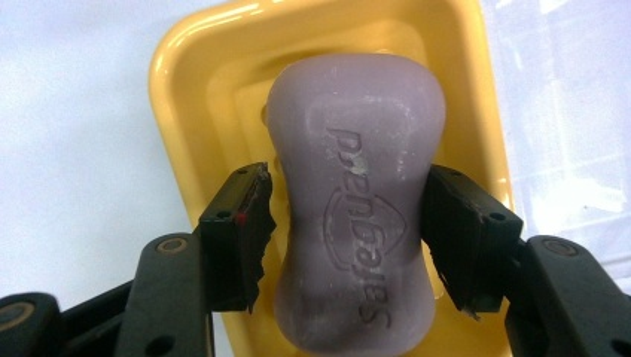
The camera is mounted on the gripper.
Operator: What's the depth of the yellow dish at (194,89) in this frame, in cm? Return JSON.
Robot: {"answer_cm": 9.7}
Operator: How much distance separates the camera from the purple moulded soap bar at (357,216), in cm? Return JSON.
Robot: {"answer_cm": 7.8}
Operator: what depth is the spot at pixel (48,31) at
Give it in cm. Return JSON.
Robot: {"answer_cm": 12.0}
Operator: How far from the yellow dish at (194,89) is the purple moulded soap bar at (357,216), in cm? Return JSON.
Robot: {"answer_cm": 6.2}
Operator: Let me check the distance from the spot at pixel (243,64) to the spot at pixel (389,179). Give it in cm. Return JSON.
Robot: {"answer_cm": 6.1}
